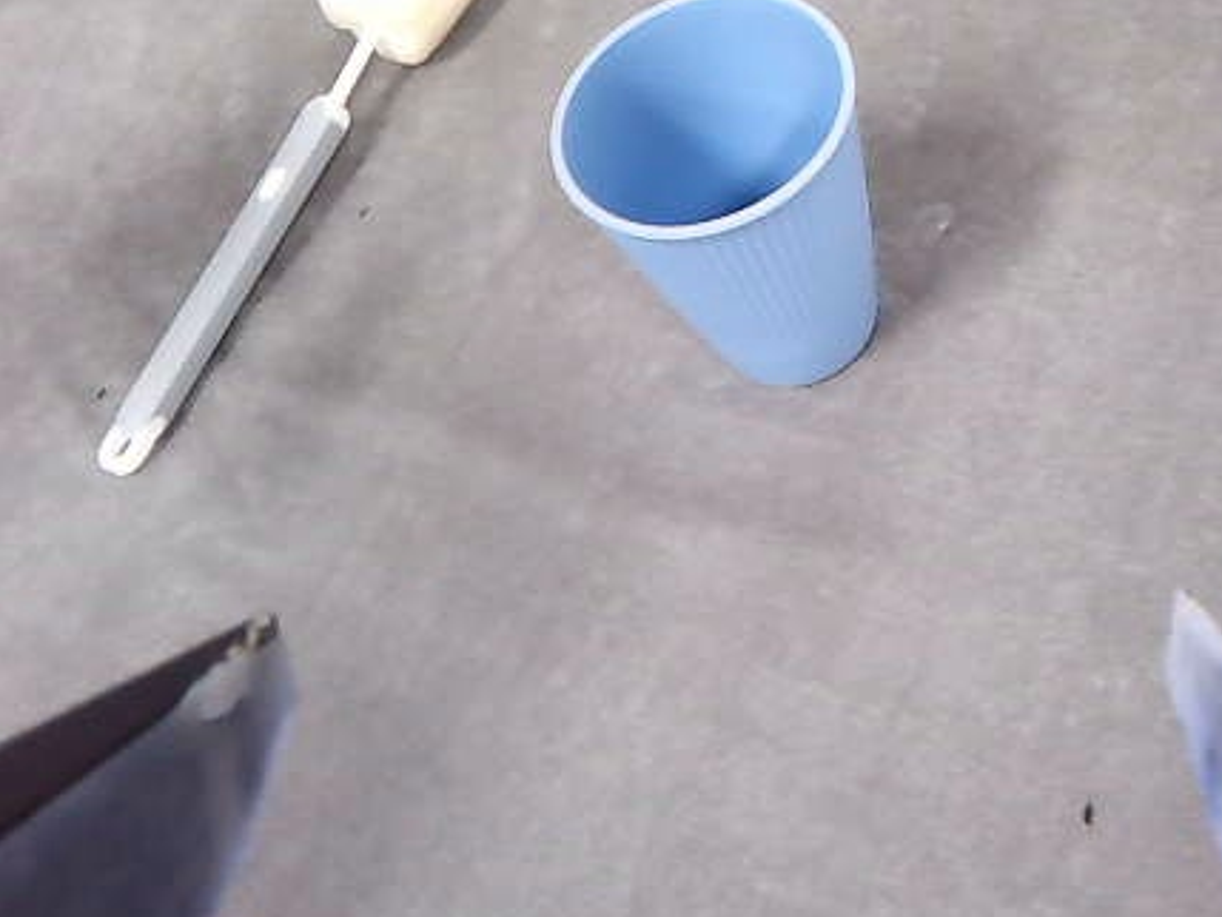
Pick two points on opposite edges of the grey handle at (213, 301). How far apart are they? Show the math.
Real span: about 16.4 cm
Edges: (109, 472), (336, 102)
Span in pixels = sqrt((336 - 109)^2 + (472 - 102)^2) = 434 px
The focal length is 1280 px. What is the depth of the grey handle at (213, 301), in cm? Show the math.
Depth = focal length * real span / span in pixels = 1280 * 16.4 / 434 = 48.4 cm
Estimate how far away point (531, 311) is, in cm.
45.6
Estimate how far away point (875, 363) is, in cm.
40.8
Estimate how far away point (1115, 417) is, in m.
0.378
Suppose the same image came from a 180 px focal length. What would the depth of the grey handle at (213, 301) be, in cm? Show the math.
Depth = focal length * real span / span in pixels = 180 * 16.4 / 434 = 6.8 cm
